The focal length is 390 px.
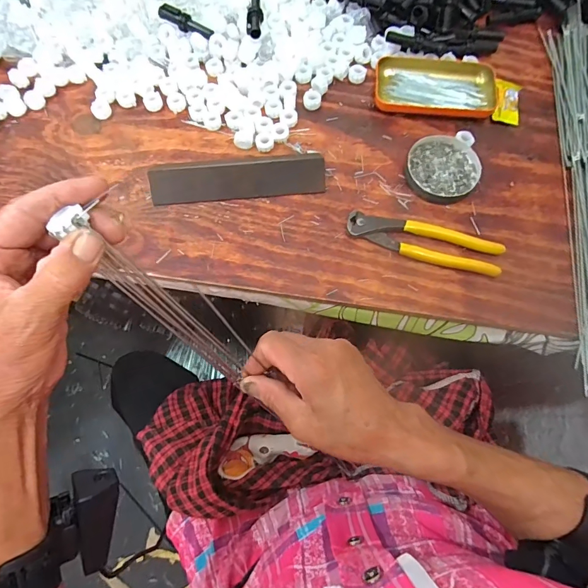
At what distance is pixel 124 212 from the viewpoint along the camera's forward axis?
44.0 centimetres

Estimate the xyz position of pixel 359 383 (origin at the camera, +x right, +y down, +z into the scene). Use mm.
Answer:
(48, 65, 283)

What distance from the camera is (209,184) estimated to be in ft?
1.425

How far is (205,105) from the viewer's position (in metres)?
0.469

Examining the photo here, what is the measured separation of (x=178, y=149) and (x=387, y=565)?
0.459m

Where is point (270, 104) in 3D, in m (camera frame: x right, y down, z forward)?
(-0.029, -0.231, 0.473)

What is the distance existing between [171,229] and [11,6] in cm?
36.9

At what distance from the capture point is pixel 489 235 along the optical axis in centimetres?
42.7

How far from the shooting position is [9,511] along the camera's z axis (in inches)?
9.19

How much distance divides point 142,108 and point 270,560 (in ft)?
1.703

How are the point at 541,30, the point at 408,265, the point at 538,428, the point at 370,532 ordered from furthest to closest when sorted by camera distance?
the point at 538,428, the point at 541,30, the point at 408,265, the point at 370,532

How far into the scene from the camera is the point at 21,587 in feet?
0.767

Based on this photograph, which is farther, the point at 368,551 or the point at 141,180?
the point at 141,180

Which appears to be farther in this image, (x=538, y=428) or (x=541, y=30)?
(x=538, y=428)

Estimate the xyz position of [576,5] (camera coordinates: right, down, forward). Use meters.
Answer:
(0.373, -0.380, 0.512)

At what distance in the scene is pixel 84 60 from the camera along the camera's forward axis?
1.598 ft

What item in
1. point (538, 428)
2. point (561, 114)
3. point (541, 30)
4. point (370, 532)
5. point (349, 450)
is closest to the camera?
point (349, 450)

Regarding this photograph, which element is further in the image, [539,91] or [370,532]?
[539,91]

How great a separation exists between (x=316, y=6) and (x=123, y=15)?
24.5cm

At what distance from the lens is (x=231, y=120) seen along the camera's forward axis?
468mm

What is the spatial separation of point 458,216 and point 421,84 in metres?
0.186

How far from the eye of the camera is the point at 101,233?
0.730 ft

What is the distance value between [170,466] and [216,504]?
8.4cm
